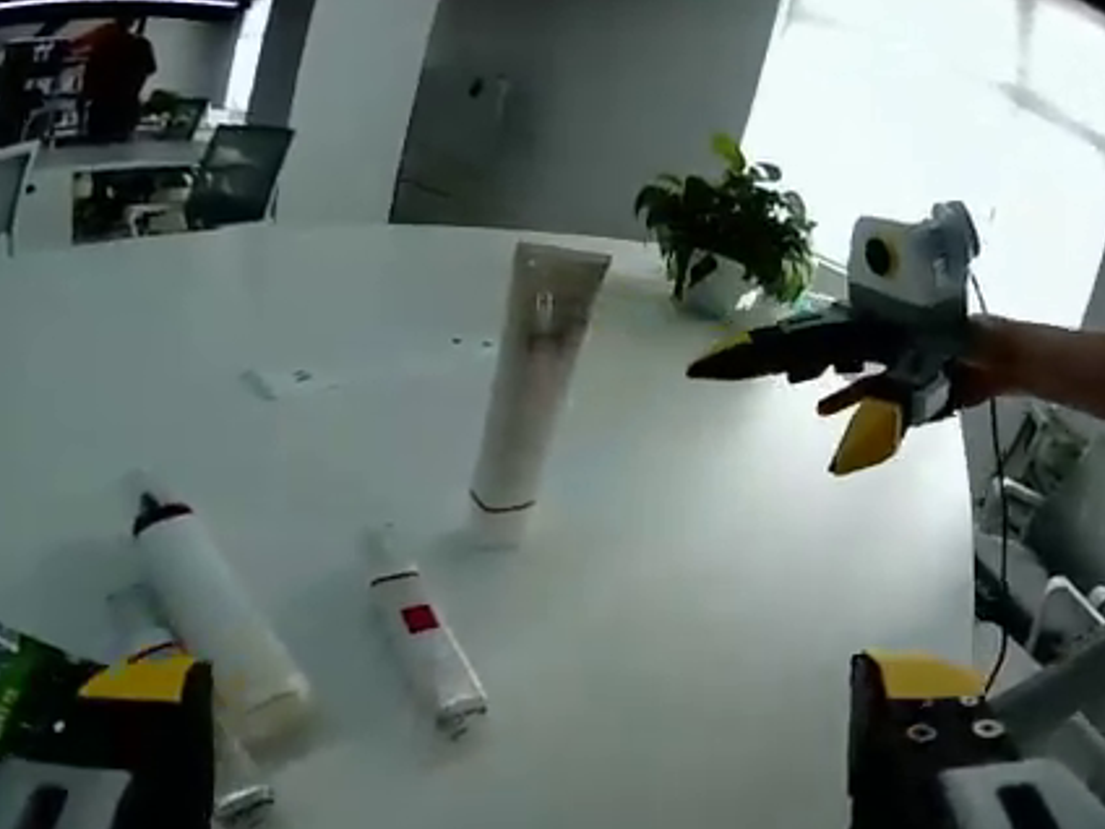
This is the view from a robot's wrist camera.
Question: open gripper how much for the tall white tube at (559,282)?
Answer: 4.1 centimetres

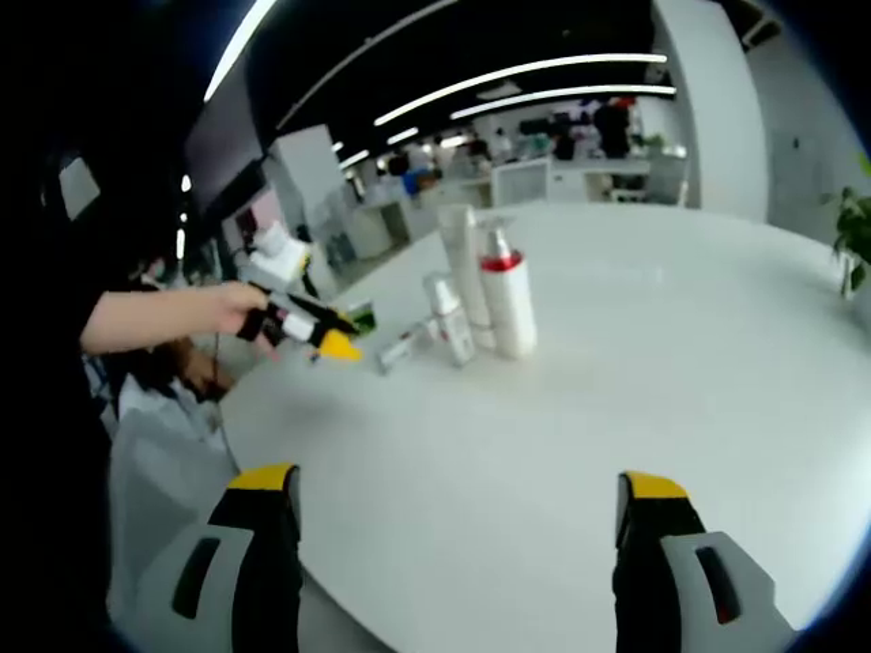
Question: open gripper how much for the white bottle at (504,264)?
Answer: 4.9 centimetres

